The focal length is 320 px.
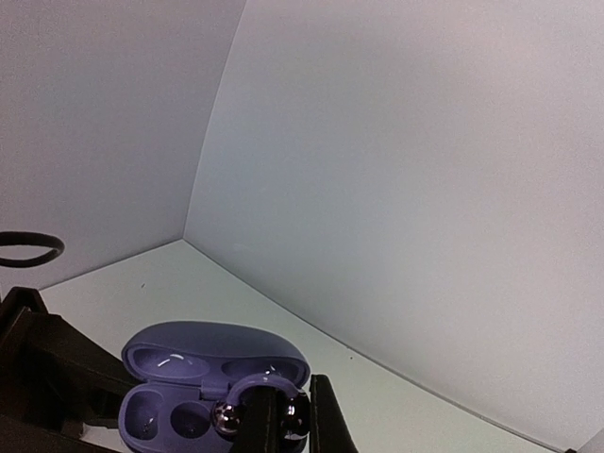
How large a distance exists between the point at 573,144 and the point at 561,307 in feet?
0.932

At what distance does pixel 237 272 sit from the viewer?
0.749m

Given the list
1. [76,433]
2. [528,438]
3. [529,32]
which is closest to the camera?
[76,433]

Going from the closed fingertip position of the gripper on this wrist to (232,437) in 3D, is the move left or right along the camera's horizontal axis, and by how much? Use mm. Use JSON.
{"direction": "left", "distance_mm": 19}

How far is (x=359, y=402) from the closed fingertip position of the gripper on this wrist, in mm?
492

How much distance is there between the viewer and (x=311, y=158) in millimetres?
596

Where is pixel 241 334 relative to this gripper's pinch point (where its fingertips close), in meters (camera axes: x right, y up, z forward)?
(-0.017, 0.017, 0.009)

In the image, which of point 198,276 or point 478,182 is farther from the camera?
point 198,276

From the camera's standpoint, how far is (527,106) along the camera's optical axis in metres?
0.397

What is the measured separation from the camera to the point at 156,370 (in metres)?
0.096

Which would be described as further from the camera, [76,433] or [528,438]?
[528,438]

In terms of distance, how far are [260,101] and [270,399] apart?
0.616 m

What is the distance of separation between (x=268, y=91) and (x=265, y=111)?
0.139 feet

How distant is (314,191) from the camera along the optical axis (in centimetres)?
61.0

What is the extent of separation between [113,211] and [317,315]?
0.469 m

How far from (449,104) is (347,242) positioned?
309 mm

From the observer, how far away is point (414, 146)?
0.505 m

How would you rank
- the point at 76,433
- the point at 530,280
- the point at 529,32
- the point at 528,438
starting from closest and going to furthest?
the point at 76,433
the point at 529,32
the point at 530,280
the point at 528,438

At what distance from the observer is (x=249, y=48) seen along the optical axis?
23.43 inches

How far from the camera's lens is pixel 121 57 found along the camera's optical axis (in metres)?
0.421

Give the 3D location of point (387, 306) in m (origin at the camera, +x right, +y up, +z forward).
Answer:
(0.178, -0.152, 0.598)

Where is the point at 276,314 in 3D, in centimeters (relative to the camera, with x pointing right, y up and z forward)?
(-3.8, -18.1, 65.7)

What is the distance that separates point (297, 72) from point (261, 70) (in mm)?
81

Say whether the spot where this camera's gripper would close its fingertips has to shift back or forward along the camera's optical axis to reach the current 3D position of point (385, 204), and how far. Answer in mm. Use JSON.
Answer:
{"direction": "forward", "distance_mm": 460}

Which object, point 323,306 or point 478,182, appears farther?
point 323,306

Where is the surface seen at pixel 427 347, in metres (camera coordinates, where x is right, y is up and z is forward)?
(0.262, -0.238, 0.576)

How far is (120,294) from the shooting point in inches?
21.20
